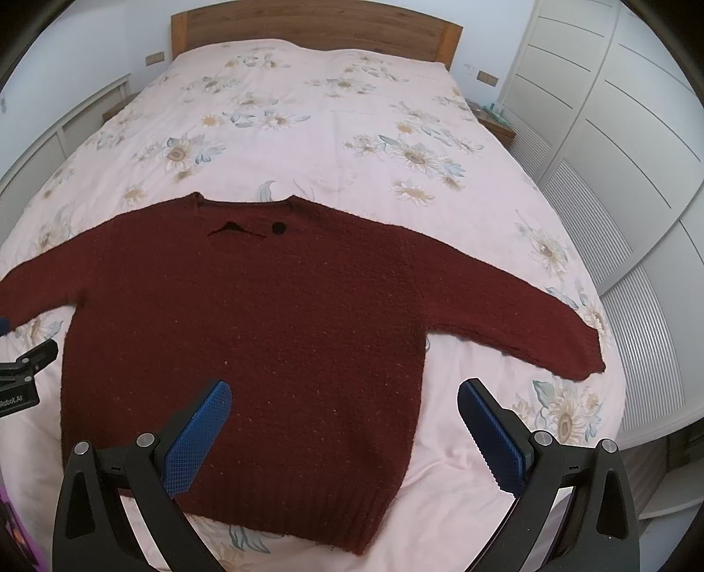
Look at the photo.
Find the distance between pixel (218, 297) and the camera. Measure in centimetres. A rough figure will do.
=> It's roughly 31 centimetres from the lens.
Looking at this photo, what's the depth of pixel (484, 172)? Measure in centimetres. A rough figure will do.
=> Looks like 61 centimetres.
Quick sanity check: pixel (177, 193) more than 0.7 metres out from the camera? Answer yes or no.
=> no
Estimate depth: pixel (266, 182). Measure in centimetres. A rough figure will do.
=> I'd estimate 44 centimetres.
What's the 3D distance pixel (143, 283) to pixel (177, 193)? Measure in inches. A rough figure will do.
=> They're about 8 inches apart.
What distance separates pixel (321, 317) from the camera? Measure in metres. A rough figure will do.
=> Estimated at 0.32 metres.
